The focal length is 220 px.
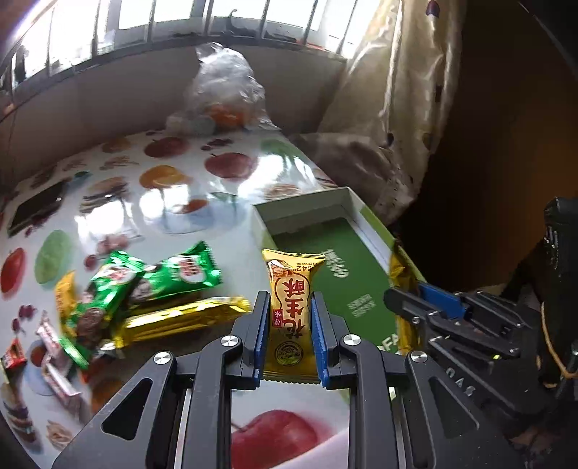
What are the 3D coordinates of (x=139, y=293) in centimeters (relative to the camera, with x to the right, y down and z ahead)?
(-13.9, 4.8, 17.2)

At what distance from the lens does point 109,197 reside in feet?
0.83

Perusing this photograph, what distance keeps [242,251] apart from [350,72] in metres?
0.64

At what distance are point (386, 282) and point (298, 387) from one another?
0.537ft

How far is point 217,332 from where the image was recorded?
0.18 m

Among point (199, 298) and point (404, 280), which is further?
point (199, 298)

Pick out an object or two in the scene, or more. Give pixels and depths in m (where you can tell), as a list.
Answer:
- dark phone (34, 209)
- yellow peanut snack pack (292, 288): 0.112 m
- clear plastic bag (224, 97)
- gold bar (184, 318): 0.166 m
- green box (346, 281): 0.244 m

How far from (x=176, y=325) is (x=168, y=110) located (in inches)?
19.35

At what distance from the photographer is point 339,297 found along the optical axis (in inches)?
9.05

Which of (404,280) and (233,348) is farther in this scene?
(404,280)

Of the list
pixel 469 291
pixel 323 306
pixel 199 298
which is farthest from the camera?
pixel 469 291

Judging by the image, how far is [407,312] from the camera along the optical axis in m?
0.13

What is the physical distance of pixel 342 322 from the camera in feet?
0.29

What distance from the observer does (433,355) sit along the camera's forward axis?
8.1 centimetres

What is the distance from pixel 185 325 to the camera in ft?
0.55

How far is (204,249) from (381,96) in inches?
26.37

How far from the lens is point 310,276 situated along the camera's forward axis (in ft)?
0.38

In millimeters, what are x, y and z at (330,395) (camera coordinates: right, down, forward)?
(39, 140, 167)
